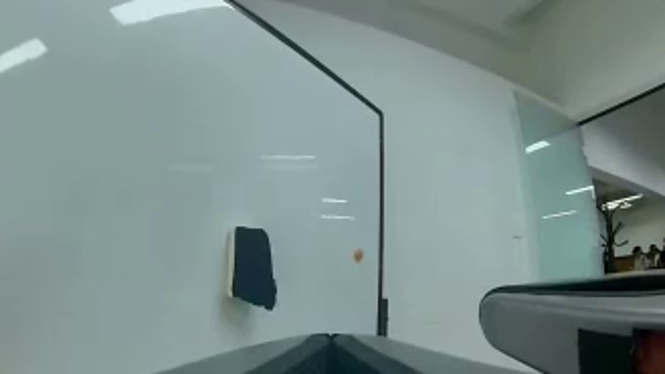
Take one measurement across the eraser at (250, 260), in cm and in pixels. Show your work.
True span ≈ 12.8 cm
Edge pixels: (249, 226), (253, 305)
Span in the image = sqrt((253 - 249)^2 + (305 - 226)^2) = 79 px
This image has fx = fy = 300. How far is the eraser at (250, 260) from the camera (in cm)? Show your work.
Distance = focal length * true span / span in the image = 300 * 12.8 / 79 = 48.6 cm
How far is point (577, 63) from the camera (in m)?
2.328
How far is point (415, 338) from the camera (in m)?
1.294
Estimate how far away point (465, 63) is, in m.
1.961
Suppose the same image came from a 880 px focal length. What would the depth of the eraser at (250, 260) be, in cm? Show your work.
Distance = focal length * true span / span in the image = 880 * 12.8 / 79 = 142.6 cm
